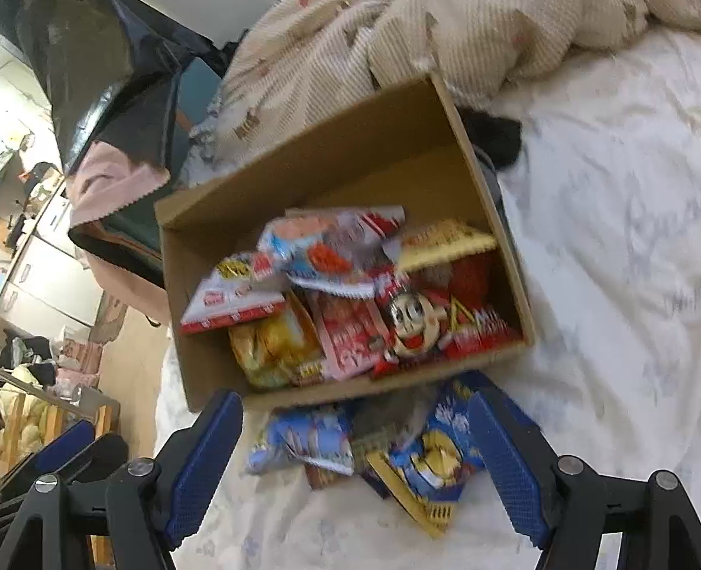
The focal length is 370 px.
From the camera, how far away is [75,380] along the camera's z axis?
1.740 metres

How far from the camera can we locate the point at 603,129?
271 mm

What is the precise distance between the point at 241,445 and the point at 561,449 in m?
0.302

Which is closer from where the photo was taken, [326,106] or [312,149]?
[312,149]

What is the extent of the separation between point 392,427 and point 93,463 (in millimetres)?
214

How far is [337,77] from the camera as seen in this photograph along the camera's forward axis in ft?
1.549

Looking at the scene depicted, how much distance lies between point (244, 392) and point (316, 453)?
138 mm

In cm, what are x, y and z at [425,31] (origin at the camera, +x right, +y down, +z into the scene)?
(8.9, -30.8, 35.8)

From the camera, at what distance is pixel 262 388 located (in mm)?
332

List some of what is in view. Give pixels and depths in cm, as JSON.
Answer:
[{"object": "pink packet", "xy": [349, 340], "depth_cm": 30.2}, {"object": "yellow bag", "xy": [273, 345], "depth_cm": 30.8}, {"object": "open cardboard box", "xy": [204, 271], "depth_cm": 35.2}, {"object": "bed", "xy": [666, 271], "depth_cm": 19.0}, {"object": "rumpled quilt", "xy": [459, 5], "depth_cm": 30.8}]

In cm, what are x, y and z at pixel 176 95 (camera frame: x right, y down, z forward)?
(-36.0, -39.6, 62.1)

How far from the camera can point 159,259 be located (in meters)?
0.641

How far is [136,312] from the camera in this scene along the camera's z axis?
1855mm

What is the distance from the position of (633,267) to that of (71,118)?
46.68 inches

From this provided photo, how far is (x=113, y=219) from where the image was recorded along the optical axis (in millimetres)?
555

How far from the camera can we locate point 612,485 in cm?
6.1

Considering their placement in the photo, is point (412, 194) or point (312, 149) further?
point (412, 194)

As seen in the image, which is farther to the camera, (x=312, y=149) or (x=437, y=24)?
(x=437, y=24)
